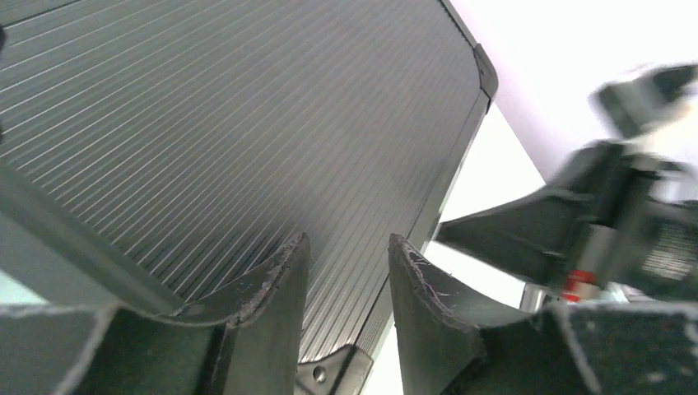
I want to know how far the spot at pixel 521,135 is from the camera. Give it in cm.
58.7 centimeters
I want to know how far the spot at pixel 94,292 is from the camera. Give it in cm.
10.6 centimeters
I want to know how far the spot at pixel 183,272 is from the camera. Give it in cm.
12.2 centimeters
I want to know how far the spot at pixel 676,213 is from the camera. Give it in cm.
18.7 centimeters
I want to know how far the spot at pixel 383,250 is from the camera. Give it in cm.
19.1 centimeters
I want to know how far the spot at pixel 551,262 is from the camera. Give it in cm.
20.8 centimeters
